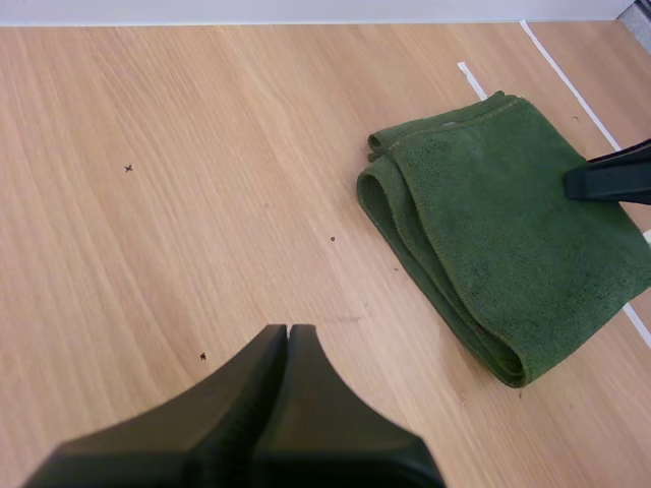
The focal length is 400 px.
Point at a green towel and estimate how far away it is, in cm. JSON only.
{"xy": [525, 268], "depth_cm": 28.2}
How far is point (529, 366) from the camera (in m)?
0.245
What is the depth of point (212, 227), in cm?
23.9
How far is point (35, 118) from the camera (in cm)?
22.8
